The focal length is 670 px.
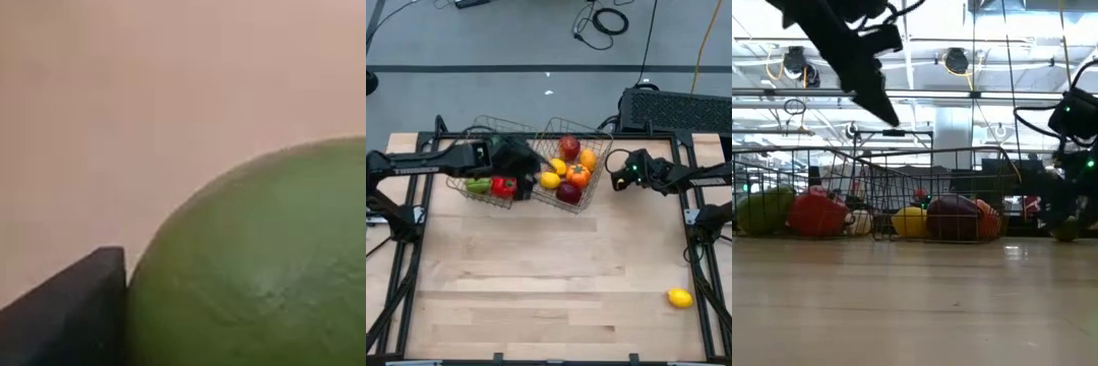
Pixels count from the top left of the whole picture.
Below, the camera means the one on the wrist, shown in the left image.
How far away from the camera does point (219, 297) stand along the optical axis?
0.281 ft

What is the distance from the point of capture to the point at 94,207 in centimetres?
13.2

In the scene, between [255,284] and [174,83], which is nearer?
[255,284]

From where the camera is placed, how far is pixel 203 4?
0.143 m

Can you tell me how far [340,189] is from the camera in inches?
3.46

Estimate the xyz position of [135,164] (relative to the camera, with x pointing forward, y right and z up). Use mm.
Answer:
(133, -9, 4)

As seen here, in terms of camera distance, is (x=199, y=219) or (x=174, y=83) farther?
(x=174, y=83)

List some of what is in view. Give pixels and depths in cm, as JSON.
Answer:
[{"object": "green lime", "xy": [315, 298], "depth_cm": 8.1}]

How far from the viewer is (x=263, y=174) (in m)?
0.095

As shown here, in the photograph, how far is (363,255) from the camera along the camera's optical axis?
0.082 m

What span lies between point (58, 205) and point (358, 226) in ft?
0.220

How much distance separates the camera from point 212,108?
135mm

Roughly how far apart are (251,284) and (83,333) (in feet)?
0.069

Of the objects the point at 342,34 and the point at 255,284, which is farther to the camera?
the point at 342,34

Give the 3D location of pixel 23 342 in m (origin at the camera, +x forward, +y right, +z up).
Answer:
(0.074, -0.017, -0.017)

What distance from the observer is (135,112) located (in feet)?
0.449
